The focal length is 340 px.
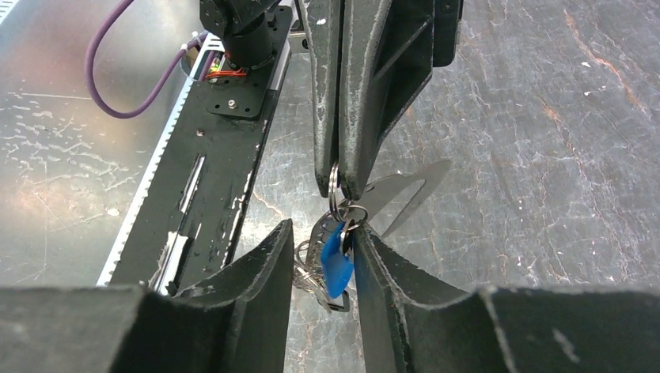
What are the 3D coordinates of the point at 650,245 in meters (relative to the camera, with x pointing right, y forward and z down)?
(0.317, 0.338, 0.058)

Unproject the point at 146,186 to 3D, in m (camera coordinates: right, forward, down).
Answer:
(-0.214, 0.394, -0.001)

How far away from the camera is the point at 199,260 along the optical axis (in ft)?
1.169

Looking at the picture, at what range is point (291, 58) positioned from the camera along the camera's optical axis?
46.7 centimetres

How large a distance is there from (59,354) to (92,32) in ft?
2.085

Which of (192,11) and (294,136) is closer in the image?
(294,136)

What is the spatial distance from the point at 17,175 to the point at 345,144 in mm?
491

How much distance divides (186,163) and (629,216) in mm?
484

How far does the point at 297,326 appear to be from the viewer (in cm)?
32.5

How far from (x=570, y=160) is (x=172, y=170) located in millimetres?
453

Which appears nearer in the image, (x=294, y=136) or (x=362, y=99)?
(x=362, y=99)

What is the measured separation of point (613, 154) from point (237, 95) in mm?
443

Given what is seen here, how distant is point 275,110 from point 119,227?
226 mm

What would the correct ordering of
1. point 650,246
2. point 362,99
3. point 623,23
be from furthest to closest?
point 623,23
point 650,246
point 362,99

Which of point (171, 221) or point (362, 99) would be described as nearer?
point (362, 99)

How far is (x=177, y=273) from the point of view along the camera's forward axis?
1.154 ft

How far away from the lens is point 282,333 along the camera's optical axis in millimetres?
109

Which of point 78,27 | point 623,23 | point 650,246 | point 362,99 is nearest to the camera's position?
point 362,99

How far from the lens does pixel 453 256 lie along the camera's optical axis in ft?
1.131

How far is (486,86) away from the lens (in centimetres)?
43.0

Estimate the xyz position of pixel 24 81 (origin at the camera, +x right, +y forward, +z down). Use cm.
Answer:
(-43.0, 47.4, -14.8)

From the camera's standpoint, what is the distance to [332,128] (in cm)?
10.7

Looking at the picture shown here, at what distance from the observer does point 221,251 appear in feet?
1.180
